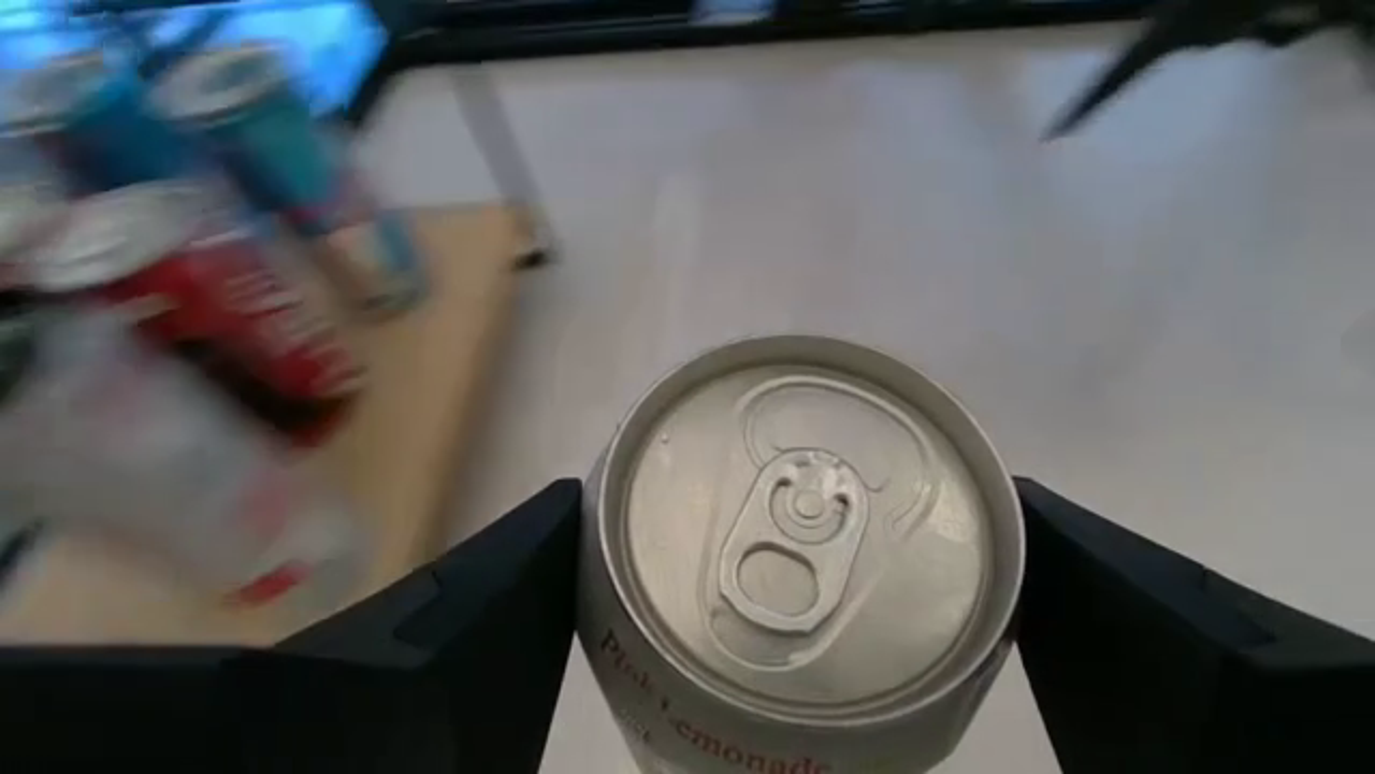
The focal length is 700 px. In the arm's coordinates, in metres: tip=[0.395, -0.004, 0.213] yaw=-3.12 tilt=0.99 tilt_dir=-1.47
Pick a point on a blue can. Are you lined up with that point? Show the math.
Blue can: pixel (226, 93)
Where the gripper would land if it went straight down: (757, 516)
Gap right in the image ≈ -0.206 m
Gap up in the image ≈ 0.216 m
Image right, in the arm's axes = (cos(yaw), sin(yaw)) = (cos(-3.12), sin(-3.12)) = (-1.000, -0.022)
Image up, in the arm's axes = (-sin(yaw), cos(yaw)) = (0.022, -1.000)
Move = gap right × image right + gap up × image up = -0.206 × (-1.000, -0.022) + 0.216 × (0.022, -1.000) = (0.211, -0.211) m
Goal = tip + move = (0.395, -0.004) + (0.211, -0.211) = (0.606, -0.215) m
Length of the move = √(0.211² + (-0.211)²) = 0.298 m
Lined up (within 0.02 m)? 0.298 ≥ 0.02, so no
